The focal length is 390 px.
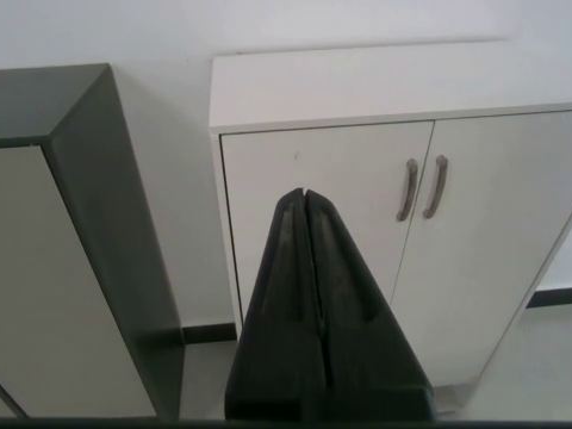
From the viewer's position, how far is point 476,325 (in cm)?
85.5

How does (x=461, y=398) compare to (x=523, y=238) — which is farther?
(x=461, y=398)

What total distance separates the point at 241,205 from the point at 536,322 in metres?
1.192

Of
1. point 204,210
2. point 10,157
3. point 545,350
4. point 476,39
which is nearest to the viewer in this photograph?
point 10,157

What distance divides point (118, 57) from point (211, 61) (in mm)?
172

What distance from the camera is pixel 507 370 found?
3.825ft

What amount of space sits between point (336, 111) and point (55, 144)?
14.63 inches

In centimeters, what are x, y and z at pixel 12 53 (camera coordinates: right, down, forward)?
(-49.6, -29.4, 69.0)

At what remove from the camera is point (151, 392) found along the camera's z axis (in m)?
0.870

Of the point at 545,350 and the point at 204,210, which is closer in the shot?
the point at 204,210

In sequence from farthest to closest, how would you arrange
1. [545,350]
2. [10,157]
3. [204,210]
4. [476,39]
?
[545,350]
[204,210]
[476,39]
[10,157]

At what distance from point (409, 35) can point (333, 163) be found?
39.3 centimetres

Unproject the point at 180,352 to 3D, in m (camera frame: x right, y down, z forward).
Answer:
(-0.321, 0.420, 1.170)

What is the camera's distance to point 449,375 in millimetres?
981

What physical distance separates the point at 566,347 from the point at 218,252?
1.120 m

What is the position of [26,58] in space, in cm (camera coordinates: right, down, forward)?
(-47.6, -28.6, 69.8)

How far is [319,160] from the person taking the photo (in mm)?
542

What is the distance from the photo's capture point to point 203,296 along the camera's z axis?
45.40 inches

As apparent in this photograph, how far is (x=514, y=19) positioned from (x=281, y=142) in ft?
1.948

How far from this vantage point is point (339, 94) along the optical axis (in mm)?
573

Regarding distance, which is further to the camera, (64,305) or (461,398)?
(461,398)

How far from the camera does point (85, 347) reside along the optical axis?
730mm

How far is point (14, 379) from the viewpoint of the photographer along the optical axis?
764mm
